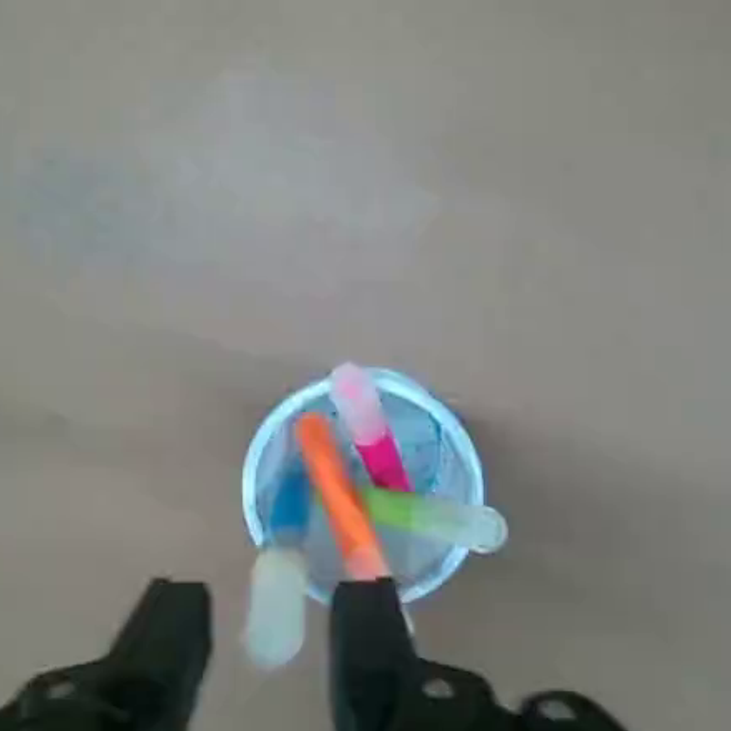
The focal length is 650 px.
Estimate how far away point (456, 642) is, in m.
0.342
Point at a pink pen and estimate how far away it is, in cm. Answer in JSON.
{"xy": [387, 466], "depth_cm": 24.2}
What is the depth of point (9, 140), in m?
0.333
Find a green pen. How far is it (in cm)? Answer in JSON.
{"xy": [469, 527], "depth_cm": 22.7}
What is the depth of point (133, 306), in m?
0.338
